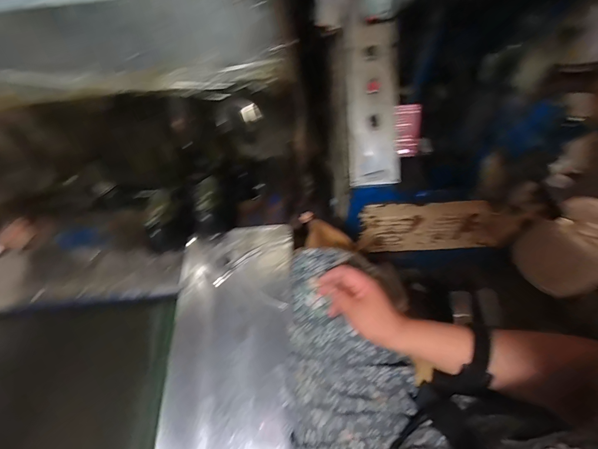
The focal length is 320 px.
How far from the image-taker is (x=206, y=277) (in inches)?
24.94

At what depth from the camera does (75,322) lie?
680mm

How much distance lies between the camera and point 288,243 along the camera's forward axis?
66.4cm

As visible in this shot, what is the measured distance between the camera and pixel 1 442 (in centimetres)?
55.1

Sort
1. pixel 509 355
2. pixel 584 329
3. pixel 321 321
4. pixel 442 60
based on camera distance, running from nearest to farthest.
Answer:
1. pixel 509 355
2. pixel 321 321
3. pixel 442 60
4. pixel 584 329

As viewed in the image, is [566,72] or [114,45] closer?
[114,45]

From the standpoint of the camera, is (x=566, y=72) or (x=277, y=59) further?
(x=566, y=72)

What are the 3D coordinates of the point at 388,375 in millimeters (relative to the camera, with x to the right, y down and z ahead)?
(123, 206, 435)

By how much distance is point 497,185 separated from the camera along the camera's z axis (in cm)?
98.0

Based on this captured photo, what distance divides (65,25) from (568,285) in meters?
1.796

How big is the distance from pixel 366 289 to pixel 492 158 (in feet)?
2.318

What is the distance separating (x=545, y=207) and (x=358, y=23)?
79.1 centimetres

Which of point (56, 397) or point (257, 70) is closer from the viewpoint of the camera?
point (257, 70)

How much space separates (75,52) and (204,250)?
39.9 cm

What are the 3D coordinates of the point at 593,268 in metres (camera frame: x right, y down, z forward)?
(1.148, 0.170, 1.240)

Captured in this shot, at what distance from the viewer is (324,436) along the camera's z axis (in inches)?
16.47

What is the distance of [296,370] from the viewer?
1.494 feet

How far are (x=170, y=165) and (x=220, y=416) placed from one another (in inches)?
24.25

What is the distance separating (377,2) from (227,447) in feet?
3.265

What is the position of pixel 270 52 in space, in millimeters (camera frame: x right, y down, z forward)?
(-44, -263, 488)

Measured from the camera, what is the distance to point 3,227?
774mm

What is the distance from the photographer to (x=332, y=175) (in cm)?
120.7

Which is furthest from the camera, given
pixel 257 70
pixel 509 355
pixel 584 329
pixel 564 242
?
pixel 584 329
